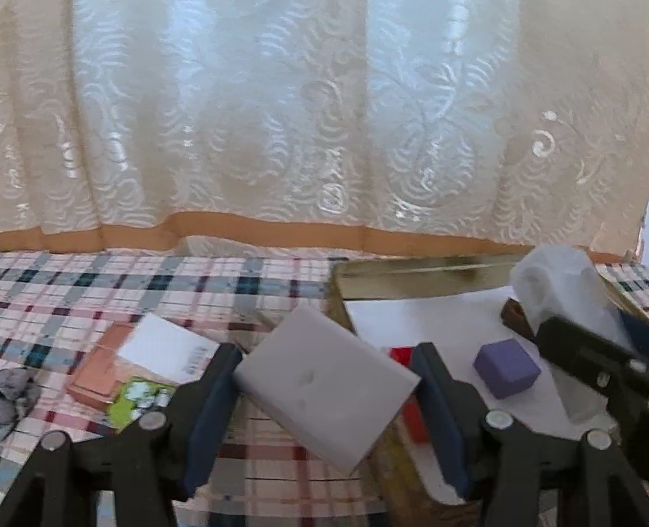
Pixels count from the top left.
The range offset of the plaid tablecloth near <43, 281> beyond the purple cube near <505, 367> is 6.4 cm.
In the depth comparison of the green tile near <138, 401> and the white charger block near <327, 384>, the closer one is the white charger block.
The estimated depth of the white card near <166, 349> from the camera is 19.9 cm.
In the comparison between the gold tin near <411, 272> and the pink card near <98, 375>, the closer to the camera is the pink card.
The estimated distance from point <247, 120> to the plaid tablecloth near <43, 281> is 26.6 cm.
